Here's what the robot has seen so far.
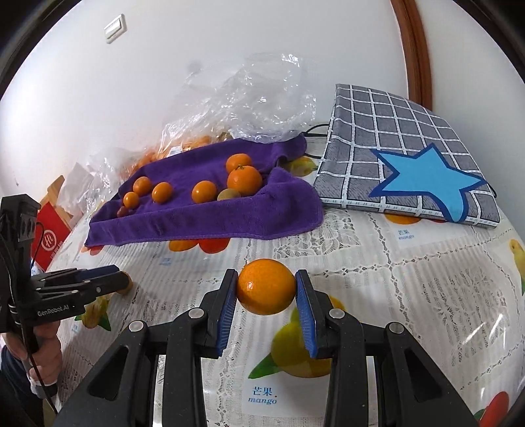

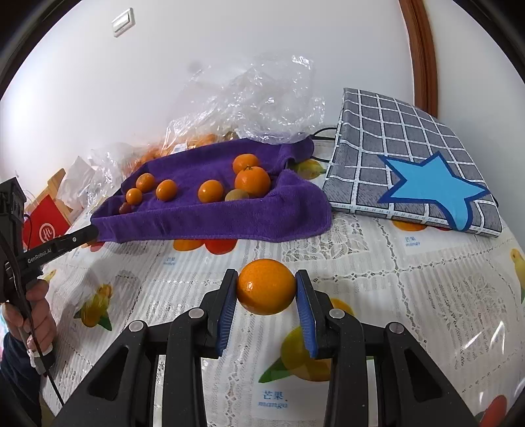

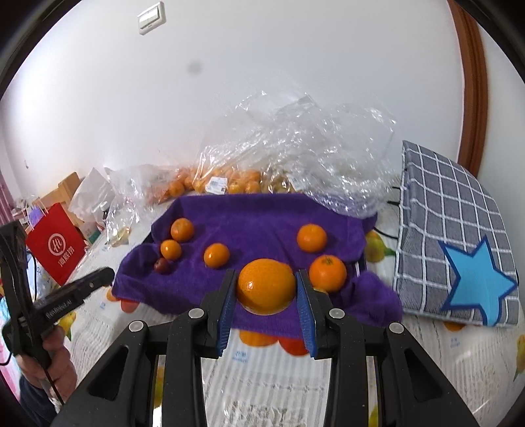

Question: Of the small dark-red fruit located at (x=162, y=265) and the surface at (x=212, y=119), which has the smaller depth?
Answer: small dark-red fruit located at (x=162, y=265)

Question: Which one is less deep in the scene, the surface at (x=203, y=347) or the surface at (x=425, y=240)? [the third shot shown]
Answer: surface at (x=203, y=347)

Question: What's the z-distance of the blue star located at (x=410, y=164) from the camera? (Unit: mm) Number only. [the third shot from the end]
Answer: 199

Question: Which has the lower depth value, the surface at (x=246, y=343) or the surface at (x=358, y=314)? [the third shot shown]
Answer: surface at (x=358, y=314)

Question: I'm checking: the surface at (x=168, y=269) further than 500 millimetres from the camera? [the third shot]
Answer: No

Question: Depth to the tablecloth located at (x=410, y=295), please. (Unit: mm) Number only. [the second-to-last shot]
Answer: 119

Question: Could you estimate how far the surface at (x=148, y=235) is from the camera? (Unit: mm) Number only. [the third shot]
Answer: 307

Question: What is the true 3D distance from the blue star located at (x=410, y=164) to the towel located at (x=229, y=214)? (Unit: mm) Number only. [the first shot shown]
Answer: 225

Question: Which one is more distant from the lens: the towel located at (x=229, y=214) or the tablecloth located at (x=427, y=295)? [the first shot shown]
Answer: towel

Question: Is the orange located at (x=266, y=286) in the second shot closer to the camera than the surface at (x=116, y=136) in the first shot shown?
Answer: Yes

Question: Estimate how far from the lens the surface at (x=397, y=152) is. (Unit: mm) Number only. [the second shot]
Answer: 235

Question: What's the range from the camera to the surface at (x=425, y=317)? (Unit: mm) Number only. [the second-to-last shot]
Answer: 102

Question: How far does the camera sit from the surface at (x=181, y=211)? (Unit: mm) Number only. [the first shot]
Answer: 204

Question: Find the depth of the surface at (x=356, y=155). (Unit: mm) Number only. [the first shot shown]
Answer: 246

